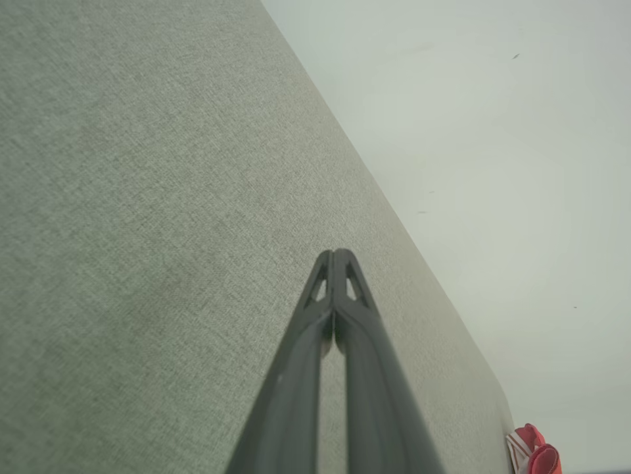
**Question:** Checking: how far is the surface at column 593, row 201 from the surface at column 176, row 138 (centimetres)? Reply in plain English.
**Answer:** The straight-line distance between the surface at column 593, row 201 and the surface at column 176, row 138 is 72.5 cm.

**Question:** Tell me the distance from the viewpoint to the surface at column 2, row 122. (Unit: centimetres) Reply in plain English.
**Answer:** The z-distance from the camera to the surface at column 2, row 122 is 13.4 cm.

**Question:** The surface at column 64, row 83 or the surface at column 593, row 201, farther from camera? Reply in plain English.
**Answer:** Looking at the surface at column 64, row 83 and the surface at column 593, row 201, the one further back is the surface at column 593, row 201.

**Question:** I'd like the distance from the camera to the surface at column 109, row 267. (Unit: centimetres) Reply in plain English.
**Answer:** The camera is separated from the surface at column 109, row 267 by 14.5 cm.

**Question:** The surface at column 587, row 185 and the surface at column 261, row 225: which of them is farther from the lens? Reply in plain English.
**Answer:** Measured from the camera, the farther of the surface at column 587, row 185 and the surface at column 261, row 225 is the surface at column 587, row 185.

**Question:** Let me know the depth of the surface at column 176, row 138. (Unit: centimetres) Reply in plain English.
**Answer:** From the look of it, the surface at column 176, row 138 is 20.7 cm from the camera.

